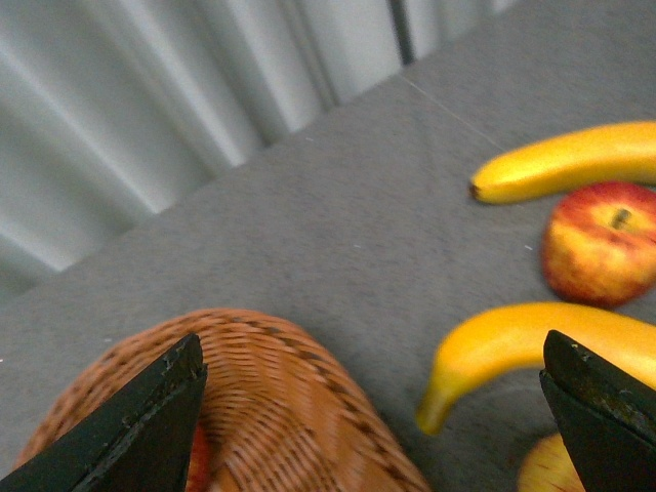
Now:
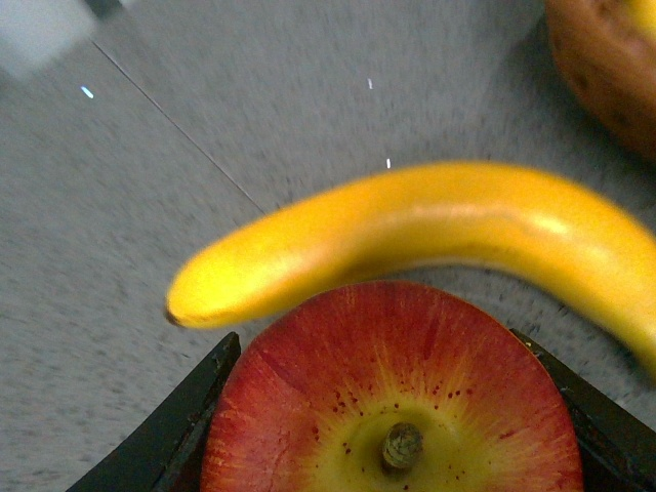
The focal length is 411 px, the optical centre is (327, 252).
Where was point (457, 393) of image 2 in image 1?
moved
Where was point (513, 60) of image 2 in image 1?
out of view
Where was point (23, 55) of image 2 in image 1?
[359, 82]
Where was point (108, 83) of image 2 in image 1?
[412, 96]
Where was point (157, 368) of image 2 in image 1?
[451, 222]
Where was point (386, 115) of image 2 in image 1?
[597, 114]
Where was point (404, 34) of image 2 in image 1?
[611, 73]
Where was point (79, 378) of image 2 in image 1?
[406, 224]
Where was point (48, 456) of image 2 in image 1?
[391, 254]
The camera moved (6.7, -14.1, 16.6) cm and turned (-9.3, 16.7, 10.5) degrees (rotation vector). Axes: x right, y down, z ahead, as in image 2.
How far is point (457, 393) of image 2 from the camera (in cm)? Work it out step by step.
In image 1: it moved, so can't triangulate
Estimated depth ≈ 6.4 cm
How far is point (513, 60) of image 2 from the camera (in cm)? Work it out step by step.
In image 1: out of view, so can't triangulate
Estimated depth ≈ 21.4 cm
